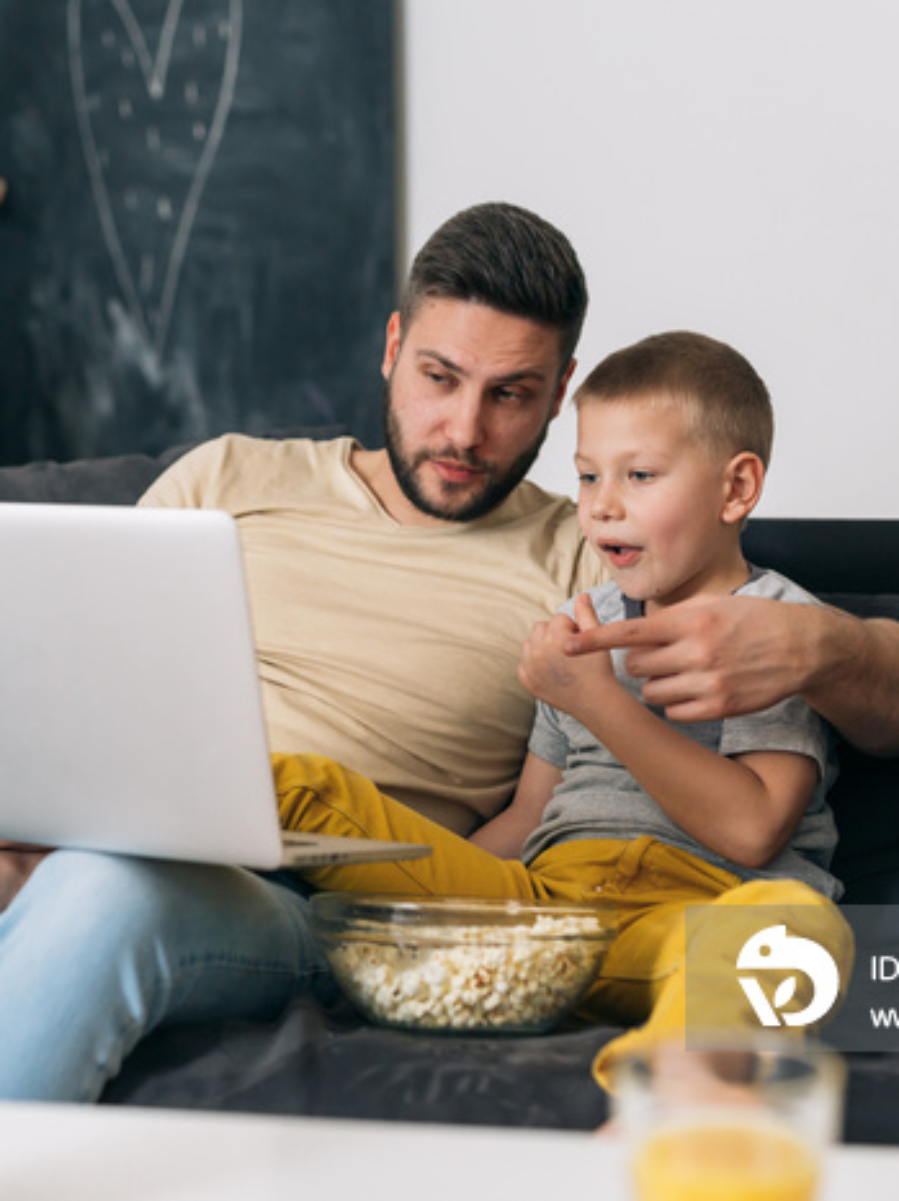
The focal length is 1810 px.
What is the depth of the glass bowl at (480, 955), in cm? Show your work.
Opposite edges: (316, 932), (611, 942)
Actual size ≈ 21.3 cm
Size in the image = sqrt((611 - 316)^2 + (942 - 932)^2) = 295 px
Distance from the camera = focal length * actual size / size in the image = 1810 * 21.3 / 295 = 130.7 cm
